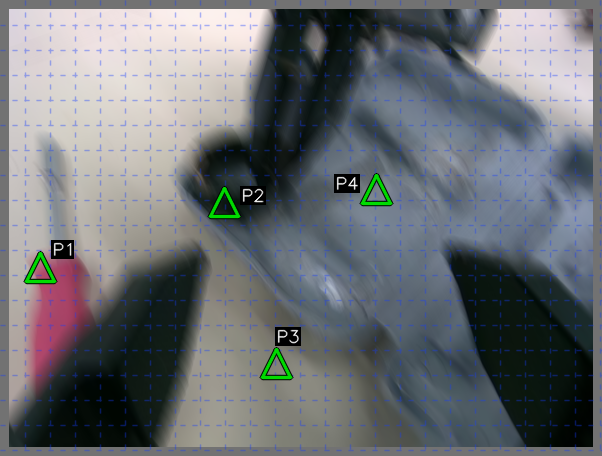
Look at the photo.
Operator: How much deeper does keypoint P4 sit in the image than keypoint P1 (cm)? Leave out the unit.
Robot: 4.9
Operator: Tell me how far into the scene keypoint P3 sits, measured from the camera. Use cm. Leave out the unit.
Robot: 17.1
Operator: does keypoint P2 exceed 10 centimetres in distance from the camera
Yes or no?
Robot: yes
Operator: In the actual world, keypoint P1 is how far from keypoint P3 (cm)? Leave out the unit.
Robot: 11.7
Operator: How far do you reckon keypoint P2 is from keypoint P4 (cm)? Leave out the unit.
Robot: 9.2
